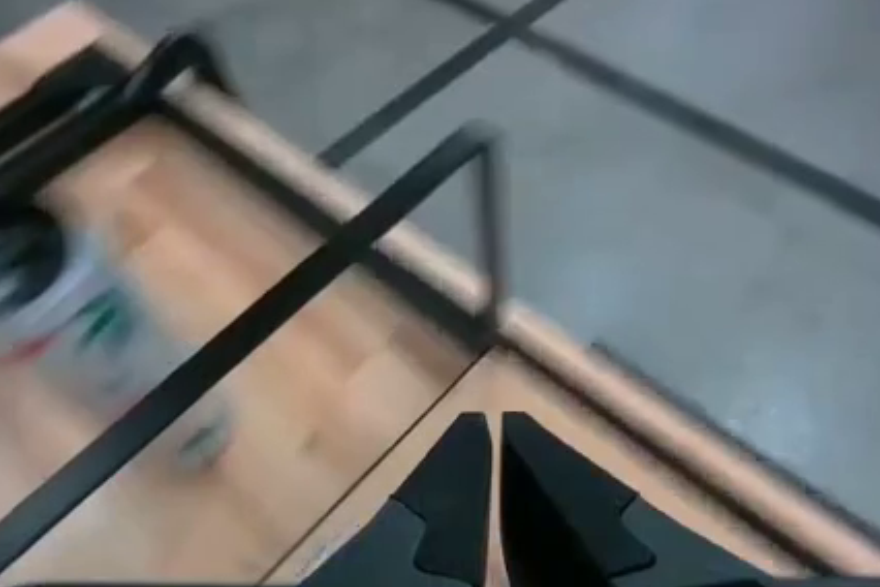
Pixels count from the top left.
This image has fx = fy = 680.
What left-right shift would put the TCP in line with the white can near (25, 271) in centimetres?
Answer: The sideways correction needed to align the end effector with the white can near (25, 271) is 15.1cm to the left.
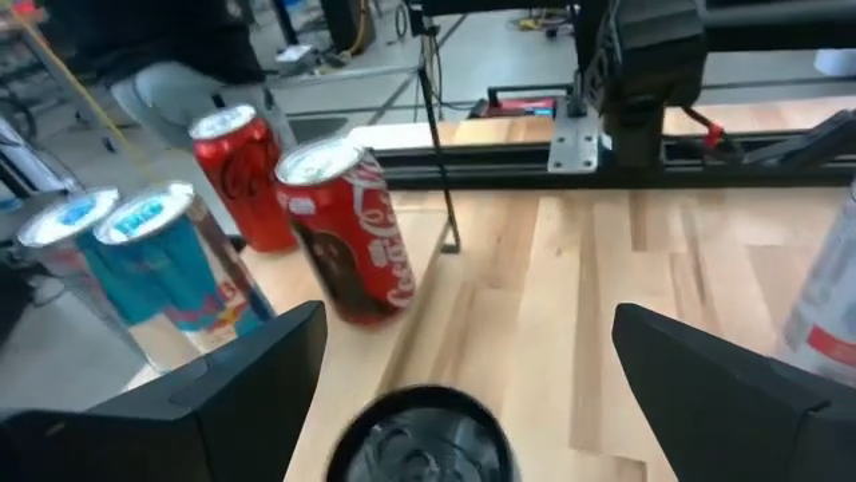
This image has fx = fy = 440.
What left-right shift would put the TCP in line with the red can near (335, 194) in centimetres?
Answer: The sideways correction needed to align the end effector with the red can near (335, 194) is 6.5cm to the left.
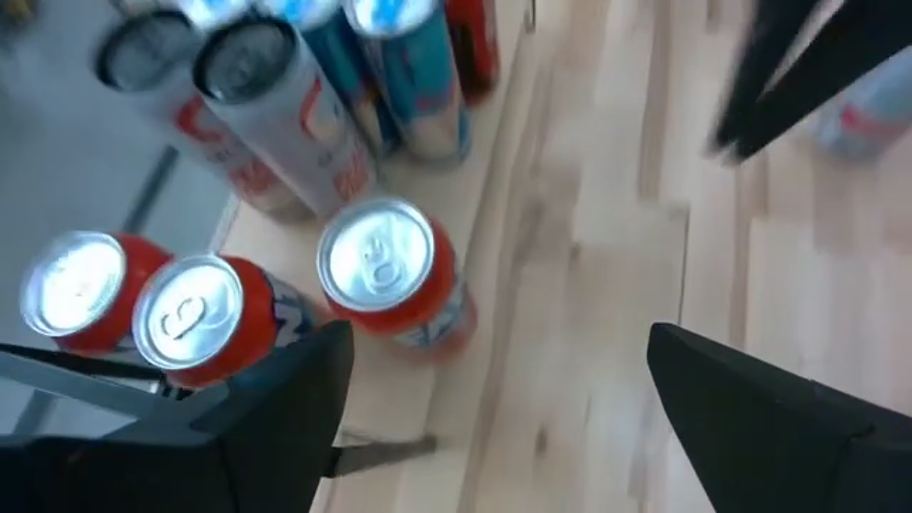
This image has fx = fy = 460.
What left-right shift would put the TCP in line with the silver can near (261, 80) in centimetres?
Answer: The sideways correction needed to align the end effector with the silver can near (261, 80) is 10.3cm to the left.
